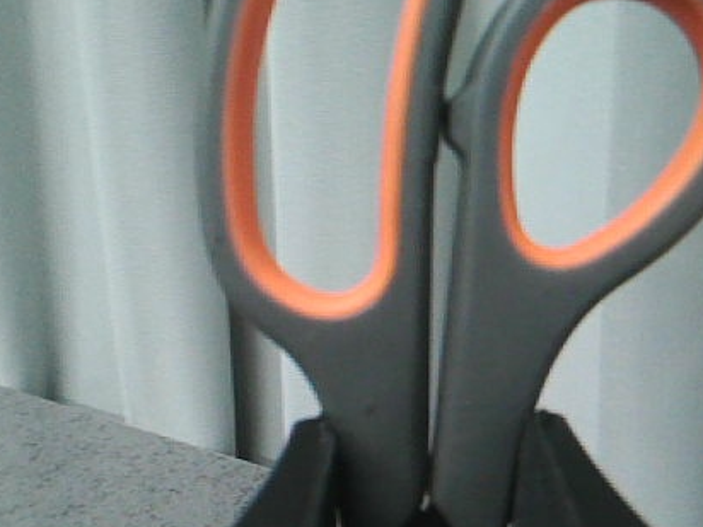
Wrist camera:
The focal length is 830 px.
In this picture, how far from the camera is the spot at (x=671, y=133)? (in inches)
13.5 in.

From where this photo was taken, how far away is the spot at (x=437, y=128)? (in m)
0.118 m.

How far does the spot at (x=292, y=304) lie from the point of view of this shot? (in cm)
11.7 cm.

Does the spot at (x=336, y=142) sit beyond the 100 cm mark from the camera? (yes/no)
No.

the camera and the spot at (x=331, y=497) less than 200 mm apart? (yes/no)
Yes.

